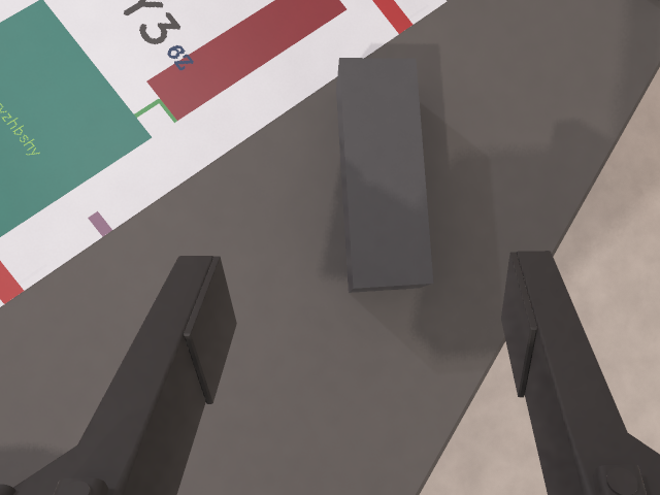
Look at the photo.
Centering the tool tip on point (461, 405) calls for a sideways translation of 1.3 inches to the right.
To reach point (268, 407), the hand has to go left.
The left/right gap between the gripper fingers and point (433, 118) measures 0.9 inches to the right.
